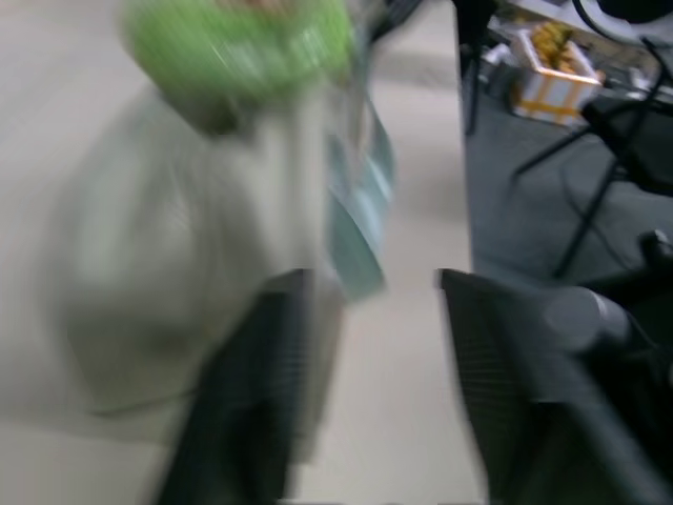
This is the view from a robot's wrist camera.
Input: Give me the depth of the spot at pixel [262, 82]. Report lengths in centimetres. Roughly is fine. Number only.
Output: 13
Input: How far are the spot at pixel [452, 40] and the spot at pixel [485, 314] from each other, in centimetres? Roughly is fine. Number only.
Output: 60
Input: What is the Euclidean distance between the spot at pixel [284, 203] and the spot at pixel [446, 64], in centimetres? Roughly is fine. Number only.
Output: 48
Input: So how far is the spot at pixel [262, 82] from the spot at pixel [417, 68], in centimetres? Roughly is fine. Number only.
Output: 43
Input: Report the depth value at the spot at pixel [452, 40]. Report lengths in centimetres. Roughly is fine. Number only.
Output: 57
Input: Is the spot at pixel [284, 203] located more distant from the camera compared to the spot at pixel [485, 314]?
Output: Yes
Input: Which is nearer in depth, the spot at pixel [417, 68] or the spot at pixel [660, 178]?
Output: spot at pixel [417, 68]
